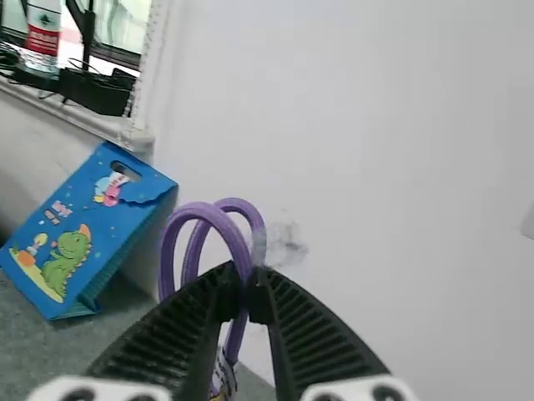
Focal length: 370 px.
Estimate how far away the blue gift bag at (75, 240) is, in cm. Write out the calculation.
Actual span: about 27.6 cm
Edge pixels: (34, 304), (131, 155)
Span in the image = sqrt((131 - 34)^2 + (304 - 155)^2) = 178 px
Distance = focal length * actual span / span in the image = 370 * 27.6 / 178 = 57.4 cm
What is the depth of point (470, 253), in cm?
40.9
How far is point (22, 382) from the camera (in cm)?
45.0
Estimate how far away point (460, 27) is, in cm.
39.8
